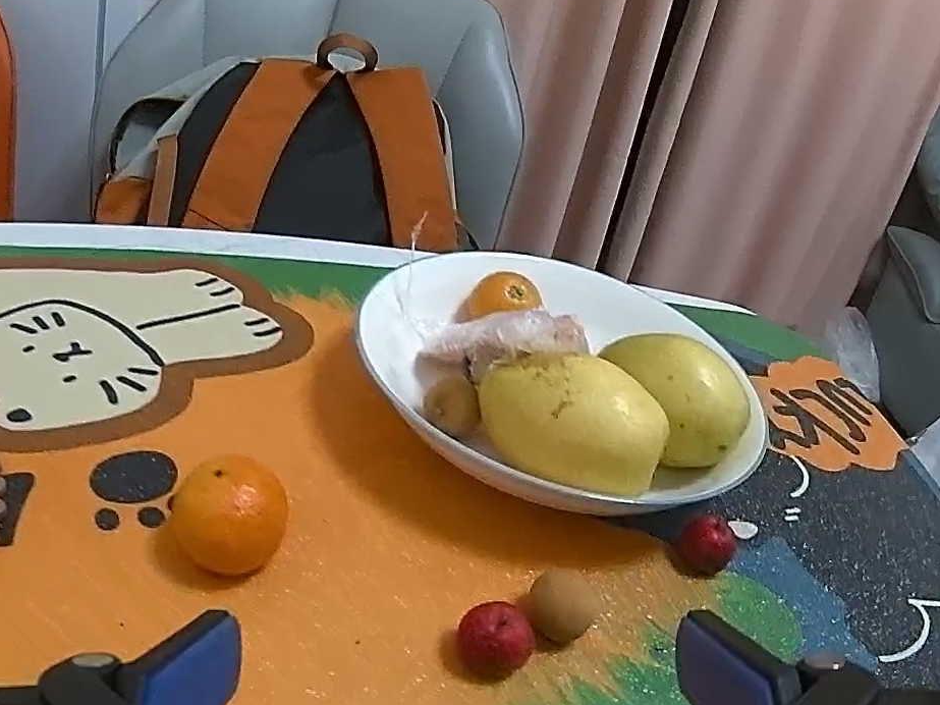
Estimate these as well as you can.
Would the red fruit at column 495, row 636 make it through a 0.54 in-wide passage?
(a) Yes
(b) No

b

Tell me how wide the yellow-green fruit at column 568, row 420 is.
(a) 4.3 in
(b) 9.0 in
(c) 2.1 in
(d) 19.0 in

c

Compare the depth of the backpack at column 314, row 149 and the yellow-green fruit at column 568, row 420; which is closer to the camera?
(a) the backpack
(b) the yellow-green fruit

b

